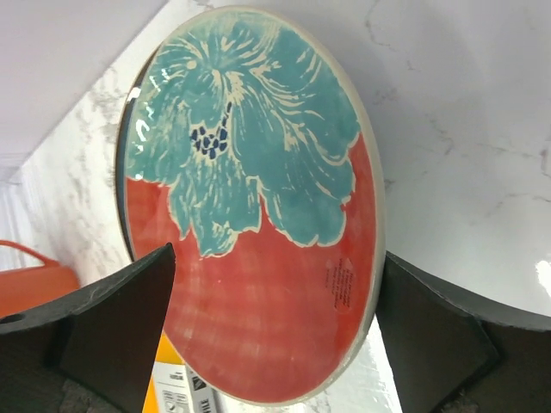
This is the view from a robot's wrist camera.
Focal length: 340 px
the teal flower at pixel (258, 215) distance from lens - 19cm
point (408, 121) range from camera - 17cm
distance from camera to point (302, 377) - 16cm
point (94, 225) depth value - 38cm
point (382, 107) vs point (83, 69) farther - point (83, 69)
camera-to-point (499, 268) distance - 16cm
